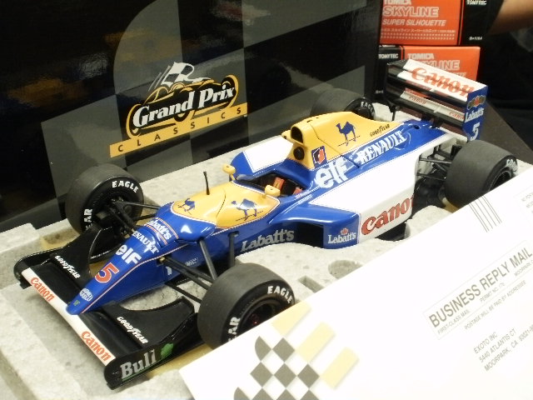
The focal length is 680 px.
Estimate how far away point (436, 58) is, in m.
0.552
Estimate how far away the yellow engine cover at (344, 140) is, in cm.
34.2
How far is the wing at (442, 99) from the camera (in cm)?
37.8
